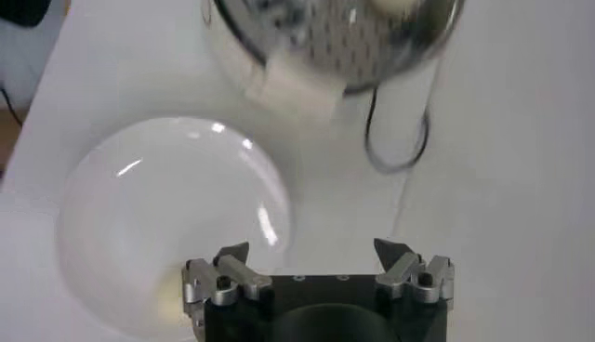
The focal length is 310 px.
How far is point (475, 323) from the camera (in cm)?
64.9
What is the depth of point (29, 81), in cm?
76.5
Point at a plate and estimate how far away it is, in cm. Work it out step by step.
Location: (140, 233)
Opposite edges: (75, 294), (261, 147)
Apparent size = √((261 − 75)² + (294 − 147)²) = 237 px
Actual size ≈ 31.4 cm
Depth = focal length × actual size ÷ apparent size = 310 × 31.4 ÷ 237 = 41.1 cm
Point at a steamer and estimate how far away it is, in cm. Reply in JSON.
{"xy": [325, 37], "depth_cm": 36.8}
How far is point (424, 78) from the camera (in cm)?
59.6
